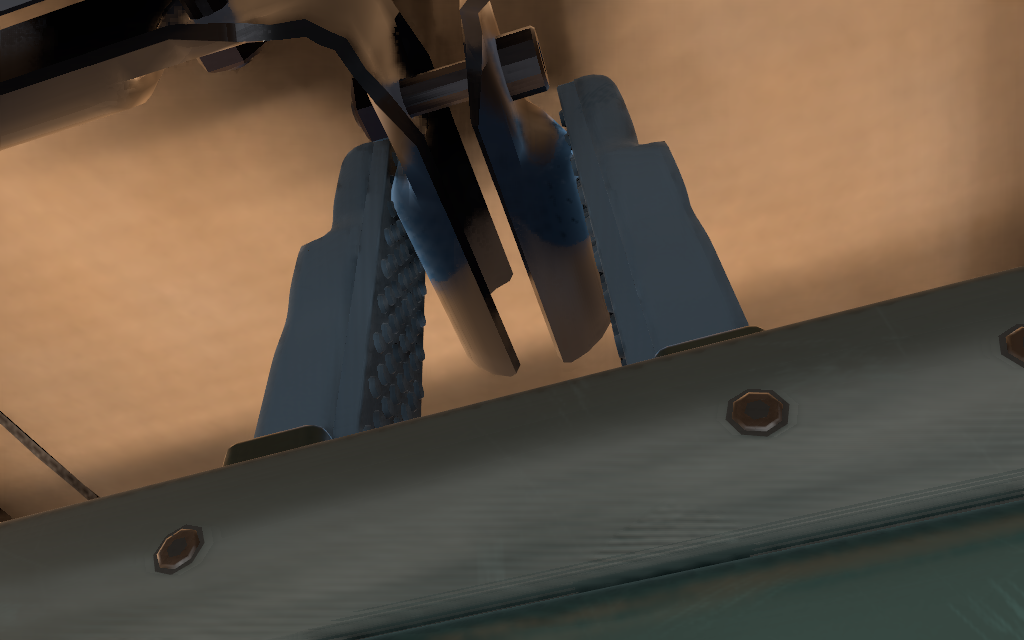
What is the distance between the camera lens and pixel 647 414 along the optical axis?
63 mm

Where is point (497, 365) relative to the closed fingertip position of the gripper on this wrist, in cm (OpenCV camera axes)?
(0.2, 4.1, -0.3)

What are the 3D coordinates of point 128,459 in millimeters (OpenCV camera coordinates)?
(-119, 43, 237)

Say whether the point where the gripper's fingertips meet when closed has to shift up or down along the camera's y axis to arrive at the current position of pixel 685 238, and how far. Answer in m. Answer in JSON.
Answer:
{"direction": "down", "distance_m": 0.022}

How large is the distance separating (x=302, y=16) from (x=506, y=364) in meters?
0.07

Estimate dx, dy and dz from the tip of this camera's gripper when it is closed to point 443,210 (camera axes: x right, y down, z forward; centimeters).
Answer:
(-0.6, 1.5, -3.0)

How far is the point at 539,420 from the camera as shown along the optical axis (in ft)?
0.21

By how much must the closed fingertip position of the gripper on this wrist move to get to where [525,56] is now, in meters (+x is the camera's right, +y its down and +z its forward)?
(0.007, -0.007, -0.035)

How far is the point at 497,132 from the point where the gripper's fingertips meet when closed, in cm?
3.8

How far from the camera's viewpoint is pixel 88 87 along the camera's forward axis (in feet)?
0.34

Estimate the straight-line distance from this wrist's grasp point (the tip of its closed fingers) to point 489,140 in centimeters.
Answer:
3.8

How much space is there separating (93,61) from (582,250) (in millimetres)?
78

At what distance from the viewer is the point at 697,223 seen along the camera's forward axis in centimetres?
9.9

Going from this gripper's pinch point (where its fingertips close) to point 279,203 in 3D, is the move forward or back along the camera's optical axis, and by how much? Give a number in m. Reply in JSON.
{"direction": "forward", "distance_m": 0.031}

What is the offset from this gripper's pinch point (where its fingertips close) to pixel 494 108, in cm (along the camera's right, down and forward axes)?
(0.2, 0.2, -4.0)

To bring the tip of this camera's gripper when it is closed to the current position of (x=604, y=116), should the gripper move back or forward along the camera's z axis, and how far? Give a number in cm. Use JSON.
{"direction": "back", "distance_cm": 2.3}

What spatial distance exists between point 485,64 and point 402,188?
0.03m

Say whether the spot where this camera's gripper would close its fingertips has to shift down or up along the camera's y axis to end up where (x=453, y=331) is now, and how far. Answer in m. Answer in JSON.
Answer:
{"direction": "down", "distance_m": 0.035}

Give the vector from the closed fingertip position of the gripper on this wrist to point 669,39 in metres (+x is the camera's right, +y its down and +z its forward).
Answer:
(0.038, -0.027, 0.011)

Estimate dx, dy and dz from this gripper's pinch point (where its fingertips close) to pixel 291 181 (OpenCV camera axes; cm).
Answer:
(-4.6, 0.0, 2.8)
